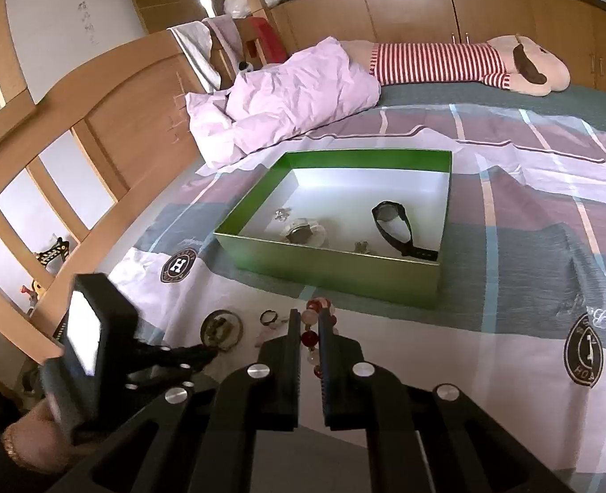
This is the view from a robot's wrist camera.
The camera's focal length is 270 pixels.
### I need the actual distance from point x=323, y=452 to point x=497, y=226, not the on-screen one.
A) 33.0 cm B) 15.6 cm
A

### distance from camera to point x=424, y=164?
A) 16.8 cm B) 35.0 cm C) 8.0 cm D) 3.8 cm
B

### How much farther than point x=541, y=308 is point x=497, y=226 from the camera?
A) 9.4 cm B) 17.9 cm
A

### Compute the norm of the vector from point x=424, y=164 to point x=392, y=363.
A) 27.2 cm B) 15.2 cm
A

